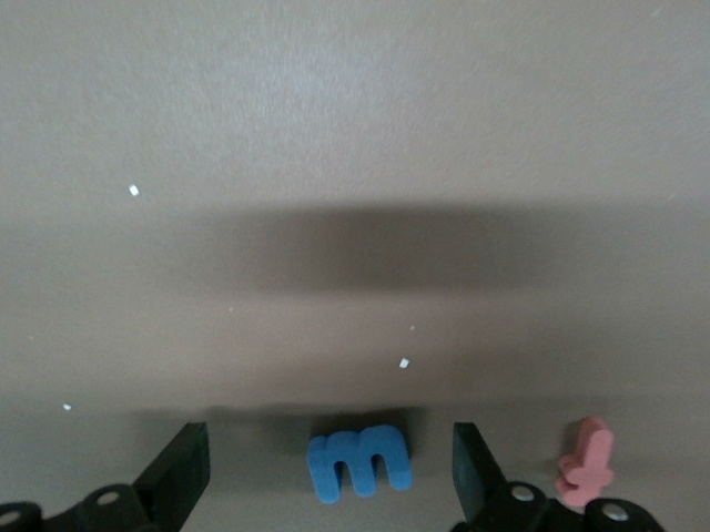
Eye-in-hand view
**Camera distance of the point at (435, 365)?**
0.156 meters, roughly.

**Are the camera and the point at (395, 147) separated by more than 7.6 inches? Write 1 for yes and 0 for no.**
0

